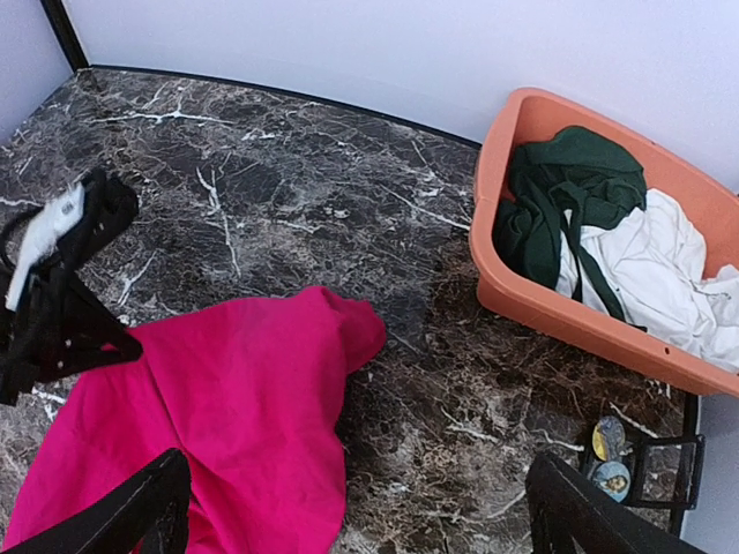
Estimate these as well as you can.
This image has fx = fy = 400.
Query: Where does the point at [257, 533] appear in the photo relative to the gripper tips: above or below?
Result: In the photo, the point at [257, 533] is below the gripper tips.
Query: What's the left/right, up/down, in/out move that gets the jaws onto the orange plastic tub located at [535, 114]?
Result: Approximately 7.9 in right, 3.3 in up and 15.0 in forward.
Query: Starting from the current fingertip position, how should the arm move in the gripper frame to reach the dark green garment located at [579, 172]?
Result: Move 10.1 in right, 1.0 in up and 14.0 in forward.
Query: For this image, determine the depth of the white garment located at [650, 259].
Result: I'd estimate 14.5 in.
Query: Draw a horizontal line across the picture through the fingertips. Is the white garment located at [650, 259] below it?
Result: No.
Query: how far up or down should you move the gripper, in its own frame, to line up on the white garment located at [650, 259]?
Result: The gripper's vertical error to the white garment located at [650, 259], expressed in its own frame, is 2.0 in down.
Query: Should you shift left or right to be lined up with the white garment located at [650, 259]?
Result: From what I can see, right.
